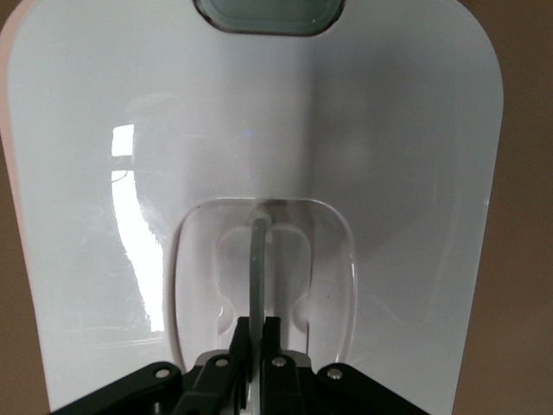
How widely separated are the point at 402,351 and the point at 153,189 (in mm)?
195

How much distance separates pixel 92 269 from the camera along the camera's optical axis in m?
0.206

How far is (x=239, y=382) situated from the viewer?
0.121m

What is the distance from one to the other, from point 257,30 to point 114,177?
114 mm

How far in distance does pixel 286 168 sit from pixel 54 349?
0.183m

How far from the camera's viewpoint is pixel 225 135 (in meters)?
0.187

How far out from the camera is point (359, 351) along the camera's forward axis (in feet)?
0.732

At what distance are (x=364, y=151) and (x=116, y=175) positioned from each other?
14.5cm

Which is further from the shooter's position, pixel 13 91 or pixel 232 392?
pixel 13 91

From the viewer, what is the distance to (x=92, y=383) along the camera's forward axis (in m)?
0.211

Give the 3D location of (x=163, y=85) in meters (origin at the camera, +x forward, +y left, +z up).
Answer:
(0.182, 0.063, 0.069)

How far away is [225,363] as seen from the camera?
0.384ft

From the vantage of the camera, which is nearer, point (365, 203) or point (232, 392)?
point (232, 392)

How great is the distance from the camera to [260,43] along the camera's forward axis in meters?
0.176

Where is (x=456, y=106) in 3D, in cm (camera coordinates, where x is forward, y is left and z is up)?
(19.4, -10.4, 6.1)

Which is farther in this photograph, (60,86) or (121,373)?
(121,373)

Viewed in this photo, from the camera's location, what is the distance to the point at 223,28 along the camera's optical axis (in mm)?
173
